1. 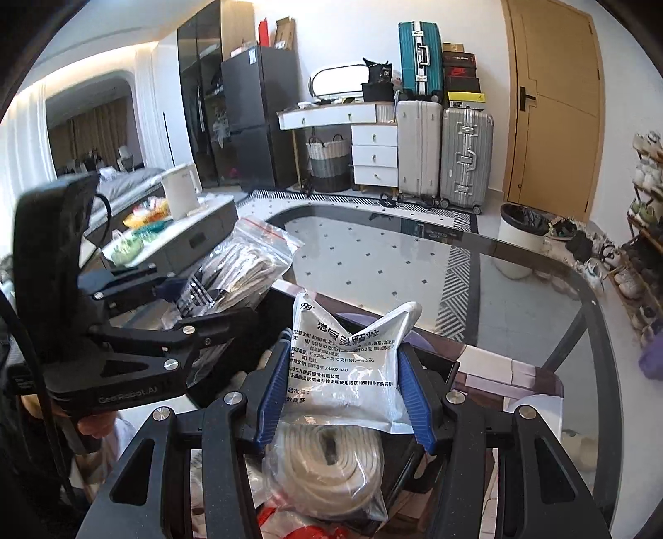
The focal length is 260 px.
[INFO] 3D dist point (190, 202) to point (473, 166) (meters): 1.64
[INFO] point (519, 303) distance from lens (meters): 0.31
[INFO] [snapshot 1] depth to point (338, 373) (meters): 0.12
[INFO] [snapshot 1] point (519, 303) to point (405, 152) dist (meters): 1.58
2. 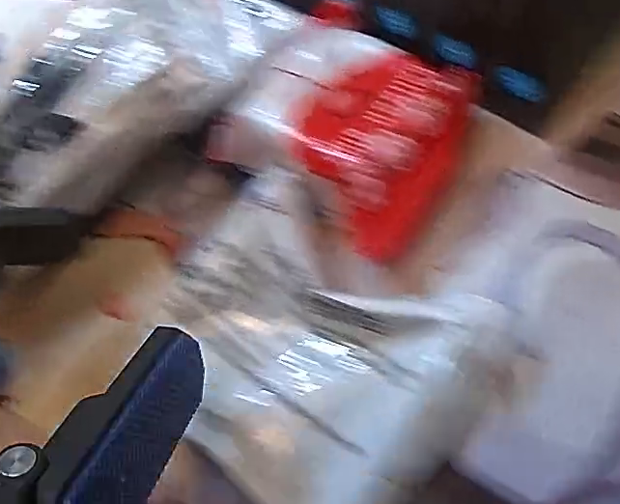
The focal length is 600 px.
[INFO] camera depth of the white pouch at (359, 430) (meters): 0.13
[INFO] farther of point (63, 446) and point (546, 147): point (546, 147)
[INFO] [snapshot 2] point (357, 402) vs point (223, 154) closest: point (357, 402)
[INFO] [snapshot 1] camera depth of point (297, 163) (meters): 2.13
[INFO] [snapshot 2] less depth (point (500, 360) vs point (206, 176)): point (500, 360)
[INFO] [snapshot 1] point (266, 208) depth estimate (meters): 1.87
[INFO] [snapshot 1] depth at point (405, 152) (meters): 1.55
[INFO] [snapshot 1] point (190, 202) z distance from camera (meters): 0.94
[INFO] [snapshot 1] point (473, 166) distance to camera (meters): 1.38
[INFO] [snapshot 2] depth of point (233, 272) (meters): 0.15
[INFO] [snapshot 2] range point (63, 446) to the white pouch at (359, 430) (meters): 0.07
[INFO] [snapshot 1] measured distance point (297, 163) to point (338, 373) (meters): 2.37
